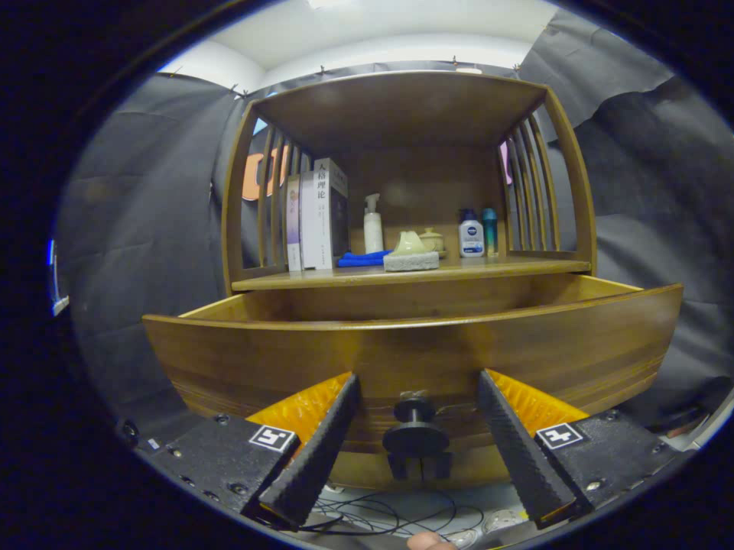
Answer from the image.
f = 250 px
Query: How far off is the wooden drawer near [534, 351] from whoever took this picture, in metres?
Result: Estimated at 0.121 m.
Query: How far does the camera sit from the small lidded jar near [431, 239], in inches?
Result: It's roughly 21.1 in from the lens.
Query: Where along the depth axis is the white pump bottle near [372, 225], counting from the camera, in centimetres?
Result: The depth is 58.5 cm.
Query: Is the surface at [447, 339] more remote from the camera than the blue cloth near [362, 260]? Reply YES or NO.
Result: NO
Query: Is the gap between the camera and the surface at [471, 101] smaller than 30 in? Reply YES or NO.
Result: YES
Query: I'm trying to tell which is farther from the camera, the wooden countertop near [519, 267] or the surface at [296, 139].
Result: Farther: the surface at [296, 139]
